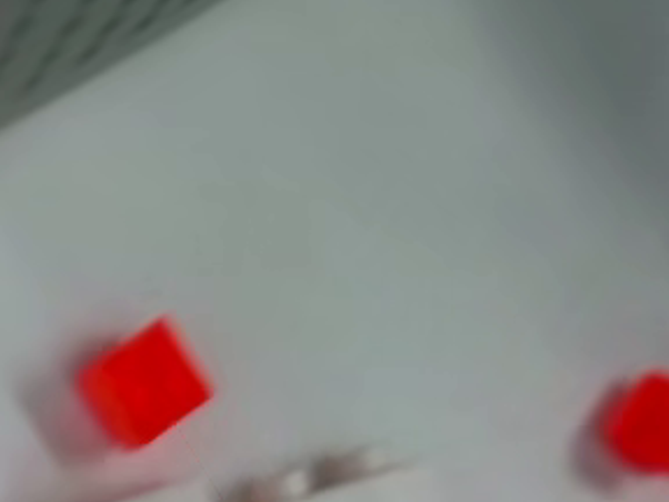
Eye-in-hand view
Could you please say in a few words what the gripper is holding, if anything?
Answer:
Nothing that can be seen
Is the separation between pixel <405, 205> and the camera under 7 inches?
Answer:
No
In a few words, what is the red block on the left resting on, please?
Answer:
A plain, pale grey surface
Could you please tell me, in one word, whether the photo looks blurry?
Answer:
Yes
